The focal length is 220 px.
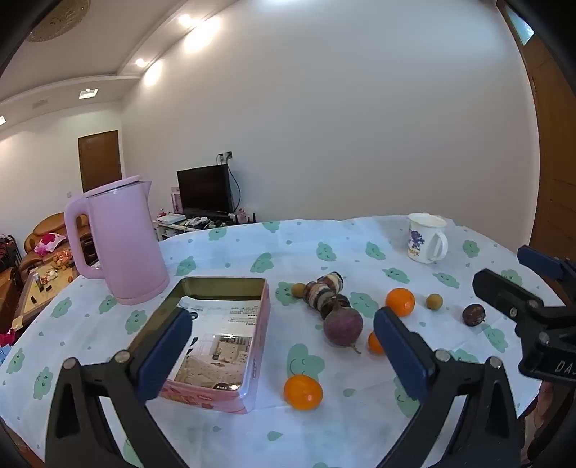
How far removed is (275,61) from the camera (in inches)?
50.02

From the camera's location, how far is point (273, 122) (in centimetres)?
150.1

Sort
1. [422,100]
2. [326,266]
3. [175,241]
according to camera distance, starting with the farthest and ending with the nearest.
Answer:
[422,100] → [175,241] → [326,266]

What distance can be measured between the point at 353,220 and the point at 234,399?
49.1 cm

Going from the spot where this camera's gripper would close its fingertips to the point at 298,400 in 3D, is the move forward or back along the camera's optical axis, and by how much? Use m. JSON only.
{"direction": "forward", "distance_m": 0.034}

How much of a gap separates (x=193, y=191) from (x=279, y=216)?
3.189 ft

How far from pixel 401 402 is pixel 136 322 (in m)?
0.396

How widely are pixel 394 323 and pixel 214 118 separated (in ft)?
7.225

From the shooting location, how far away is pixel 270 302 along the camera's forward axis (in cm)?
35.1

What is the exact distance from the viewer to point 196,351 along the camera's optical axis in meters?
0.249

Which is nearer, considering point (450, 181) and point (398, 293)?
point (398, 293)

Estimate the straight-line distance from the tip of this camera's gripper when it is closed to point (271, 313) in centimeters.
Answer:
20.7

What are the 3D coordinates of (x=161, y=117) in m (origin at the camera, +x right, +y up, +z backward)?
(-1.565, 1.675, -2.172)

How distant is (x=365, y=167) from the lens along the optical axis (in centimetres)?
129.0

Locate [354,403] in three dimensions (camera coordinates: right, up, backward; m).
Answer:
(0.074, -0.160, -0.174)

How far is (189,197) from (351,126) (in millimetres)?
1685

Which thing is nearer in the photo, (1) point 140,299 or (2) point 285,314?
(2) point 285,314

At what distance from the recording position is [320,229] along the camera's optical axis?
0.527m

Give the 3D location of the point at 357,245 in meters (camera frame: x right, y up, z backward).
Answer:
(0.180, 0.002, -0.508)

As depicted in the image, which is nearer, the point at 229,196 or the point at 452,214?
the point at 452,214

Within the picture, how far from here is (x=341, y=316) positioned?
24.6cm

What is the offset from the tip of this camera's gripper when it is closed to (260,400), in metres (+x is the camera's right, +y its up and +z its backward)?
(-0.023, -0.126, -0.059)

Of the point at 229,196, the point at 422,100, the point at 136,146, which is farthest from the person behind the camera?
the point at 136,146

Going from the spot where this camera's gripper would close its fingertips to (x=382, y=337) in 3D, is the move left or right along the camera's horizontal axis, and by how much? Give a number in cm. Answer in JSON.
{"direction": "right", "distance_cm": 5.0}

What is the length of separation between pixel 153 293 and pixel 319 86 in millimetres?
1553

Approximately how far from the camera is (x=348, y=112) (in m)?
1.201

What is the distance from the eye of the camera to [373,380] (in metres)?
0.196
